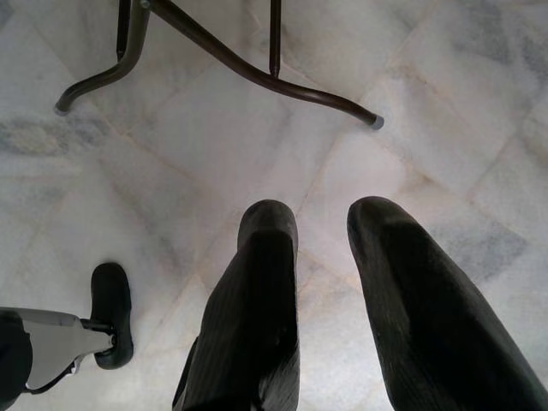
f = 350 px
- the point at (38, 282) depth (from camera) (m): 0.674
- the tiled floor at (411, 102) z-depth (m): 0.673
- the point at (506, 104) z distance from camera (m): 0.667
